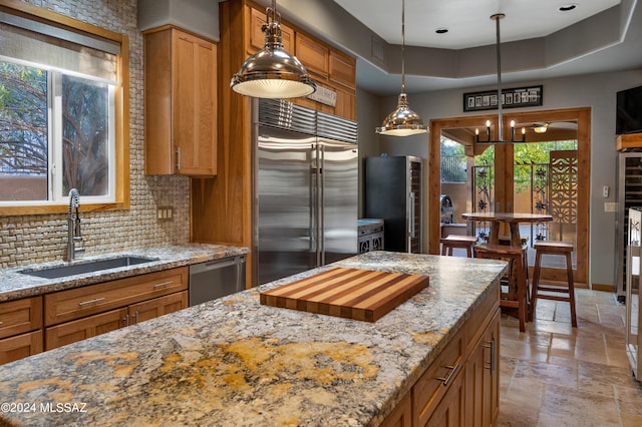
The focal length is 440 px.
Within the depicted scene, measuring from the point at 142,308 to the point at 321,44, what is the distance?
2914 millimetres

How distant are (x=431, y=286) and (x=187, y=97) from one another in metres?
2.25

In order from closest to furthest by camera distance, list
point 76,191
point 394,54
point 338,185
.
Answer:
1. point 76,191
2. point 338,185
3. point 394,54

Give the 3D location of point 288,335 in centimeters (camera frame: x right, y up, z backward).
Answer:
(-10, -36, -130)

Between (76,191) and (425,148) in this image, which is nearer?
(76,191)

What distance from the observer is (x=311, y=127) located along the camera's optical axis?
154 inches

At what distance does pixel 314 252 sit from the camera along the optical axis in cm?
393

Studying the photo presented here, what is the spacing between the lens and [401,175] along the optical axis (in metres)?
5.82

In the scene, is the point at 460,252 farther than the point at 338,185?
Yes

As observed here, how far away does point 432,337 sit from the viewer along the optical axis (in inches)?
50.3

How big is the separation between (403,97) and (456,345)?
6.10 ft

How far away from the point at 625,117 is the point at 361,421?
5.74 meters

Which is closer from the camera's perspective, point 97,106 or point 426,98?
point 97,106

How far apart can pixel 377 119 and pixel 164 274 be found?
16.1 ft

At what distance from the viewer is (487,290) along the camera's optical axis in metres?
1.94

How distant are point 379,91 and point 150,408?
243 inches

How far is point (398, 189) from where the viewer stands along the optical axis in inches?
230

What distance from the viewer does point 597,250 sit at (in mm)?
5555

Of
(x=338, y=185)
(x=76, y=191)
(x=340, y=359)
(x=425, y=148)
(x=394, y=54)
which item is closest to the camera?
(x=340, y=359)

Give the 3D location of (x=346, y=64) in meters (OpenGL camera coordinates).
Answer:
(0.27, 1.58, -4.62)

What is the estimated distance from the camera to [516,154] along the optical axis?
20.2 feet

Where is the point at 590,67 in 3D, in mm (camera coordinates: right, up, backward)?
(3237, 1754, -5238)

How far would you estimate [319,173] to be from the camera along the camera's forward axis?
3.98 metres
